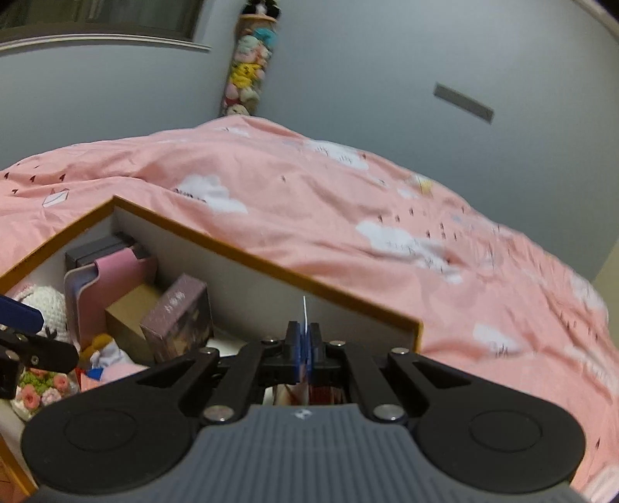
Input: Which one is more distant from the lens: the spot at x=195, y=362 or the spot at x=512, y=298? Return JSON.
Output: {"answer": "spot at x=512, y=298"}
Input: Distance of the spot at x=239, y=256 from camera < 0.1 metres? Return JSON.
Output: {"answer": false}
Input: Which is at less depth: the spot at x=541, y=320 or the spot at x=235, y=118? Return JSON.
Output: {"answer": "spot at x=541, y=320"}
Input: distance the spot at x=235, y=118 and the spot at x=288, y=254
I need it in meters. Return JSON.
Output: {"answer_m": 0.898}
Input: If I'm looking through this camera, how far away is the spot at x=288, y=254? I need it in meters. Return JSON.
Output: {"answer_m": 0.381}
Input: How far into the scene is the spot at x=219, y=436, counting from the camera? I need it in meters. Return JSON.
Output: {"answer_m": 0.048}
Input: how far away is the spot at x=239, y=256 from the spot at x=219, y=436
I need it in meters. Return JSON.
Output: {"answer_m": 0.163}
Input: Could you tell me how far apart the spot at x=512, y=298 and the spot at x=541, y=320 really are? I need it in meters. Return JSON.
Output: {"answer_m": 0.092}
